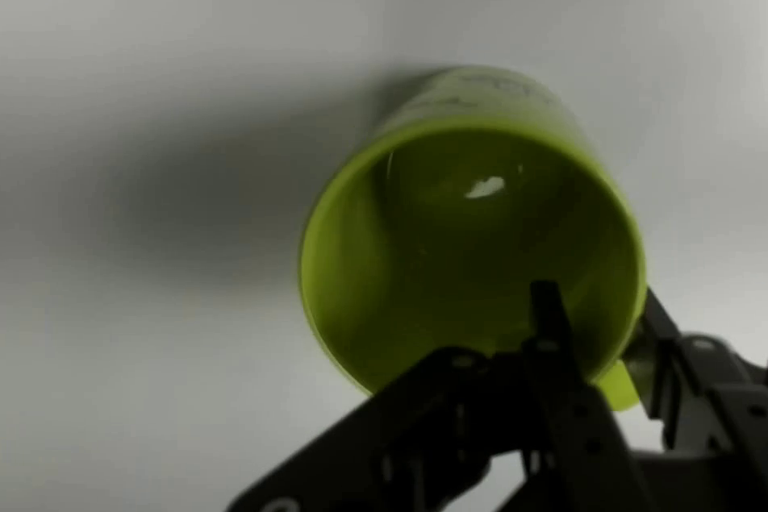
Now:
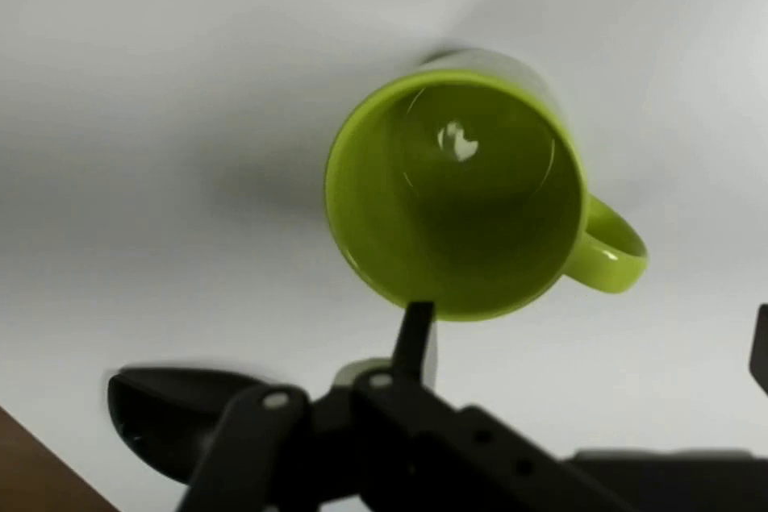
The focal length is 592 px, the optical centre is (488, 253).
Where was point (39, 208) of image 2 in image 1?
out of view
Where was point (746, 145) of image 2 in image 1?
out of view
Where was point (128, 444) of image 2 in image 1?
out of view
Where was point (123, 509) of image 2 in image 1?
out of view
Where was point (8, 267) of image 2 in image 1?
out of view
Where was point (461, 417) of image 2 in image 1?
on the gripper
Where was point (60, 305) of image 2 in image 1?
out of view
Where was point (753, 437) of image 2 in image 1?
out of view
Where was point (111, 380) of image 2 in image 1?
out of view
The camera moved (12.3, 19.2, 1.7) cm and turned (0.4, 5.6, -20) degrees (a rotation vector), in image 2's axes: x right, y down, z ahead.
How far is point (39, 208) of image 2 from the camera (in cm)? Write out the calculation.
Match in image 1: out of view, so can't triangulate
Depth by eye ≈ 30.9 cm
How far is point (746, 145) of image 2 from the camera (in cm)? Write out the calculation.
Match in image 1: out of view, so can't triangulate
Depth by eye ≈ 26.8 cm
